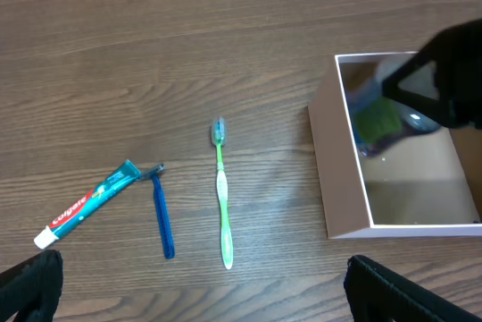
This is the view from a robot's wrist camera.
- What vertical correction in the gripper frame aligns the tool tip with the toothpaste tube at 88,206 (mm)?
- The gripper should go 132 millimetres down.
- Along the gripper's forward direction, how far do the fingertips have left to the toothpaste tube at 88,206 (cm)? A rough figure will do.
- The toothpaste tube at 88,206: 22 centimetres.
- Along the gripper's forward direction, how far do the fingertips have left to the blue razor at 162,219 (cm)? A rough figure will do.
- The blue razor at 162,219: 22 centimetres.
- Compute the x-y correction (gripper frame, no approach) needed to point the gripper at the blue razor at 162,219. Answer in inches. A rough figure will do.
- Shift 2 inches to the left and 6 inches down.
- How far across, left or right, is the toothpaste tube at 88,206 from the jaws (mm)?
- My estimate is 142 millimetres to the left.
